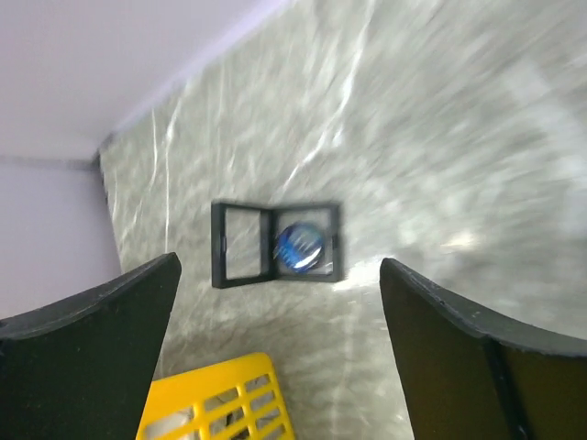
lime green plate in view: no
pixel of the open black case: (243, 255)
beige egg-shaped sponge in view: no
